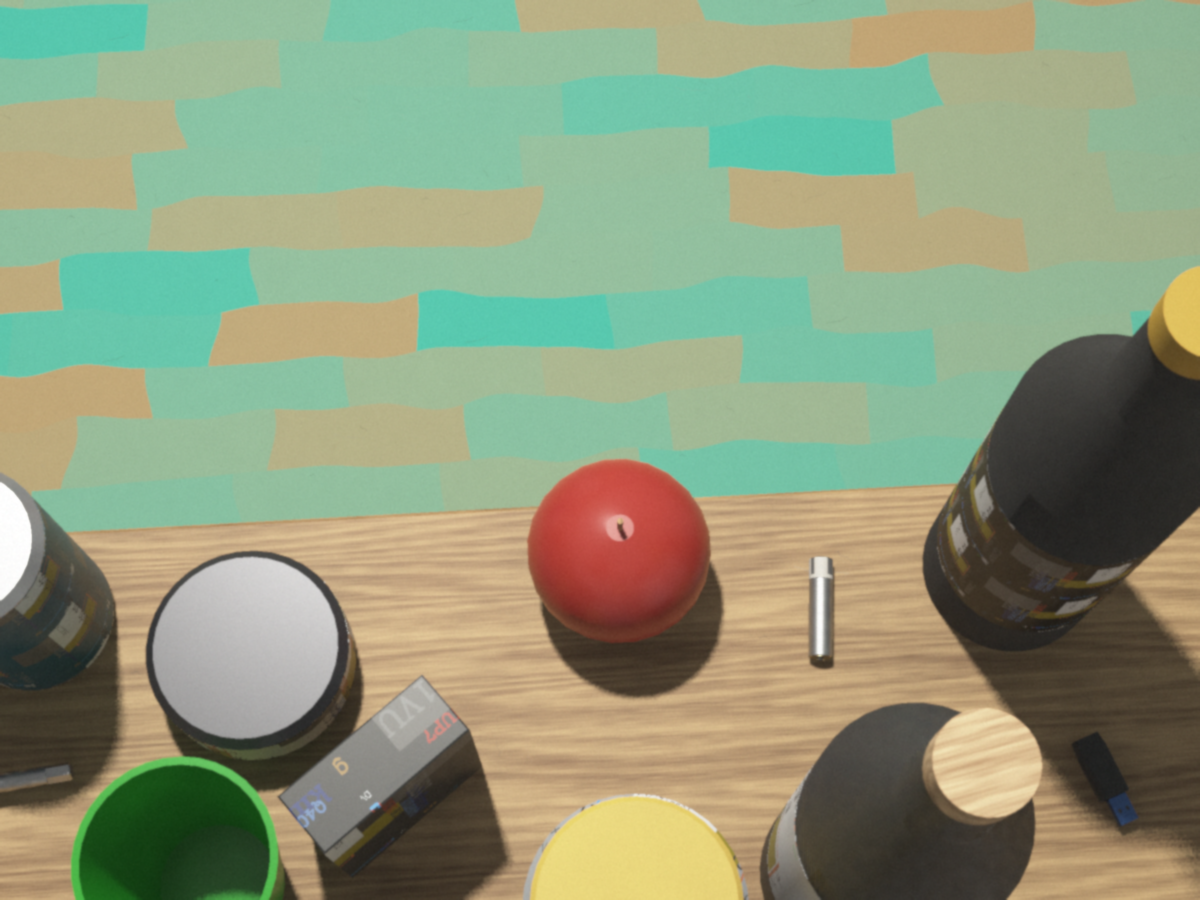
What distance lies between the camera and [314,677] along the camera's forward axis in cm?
81.3

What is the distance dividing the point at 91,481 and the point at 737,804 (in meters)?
0.922

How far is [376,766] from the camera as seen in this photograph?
2.445ft

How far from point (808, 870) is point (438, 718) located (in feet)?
0.533

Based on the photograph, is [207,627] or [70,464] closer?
[207,627]

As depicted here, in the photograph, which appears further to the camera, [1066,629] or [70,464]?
[70,464]

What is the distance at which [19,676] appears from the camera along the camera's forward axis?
81.3 centimetres

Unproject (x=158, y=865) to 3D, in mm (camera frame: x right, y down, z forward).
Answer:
(-183, 172, 813)

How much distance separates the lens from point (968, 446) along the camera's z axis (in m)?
1.625

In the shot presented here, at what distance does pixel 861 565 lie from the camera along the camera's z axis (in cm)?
86.5

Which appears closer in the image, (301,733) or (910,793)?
(910,793)

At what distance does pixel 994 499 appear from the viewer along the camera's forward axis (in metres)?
0.720

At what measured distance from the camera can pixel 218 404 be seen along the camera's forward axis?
163.4 centimetres

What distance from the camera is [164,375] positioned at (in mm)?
1641

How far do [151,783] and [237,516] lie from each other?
2.823 ft

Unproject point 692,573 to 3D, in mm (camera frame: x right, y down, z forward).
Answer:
(38, 51, 807)

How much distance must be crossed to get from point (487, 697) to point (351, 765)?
0.367ft
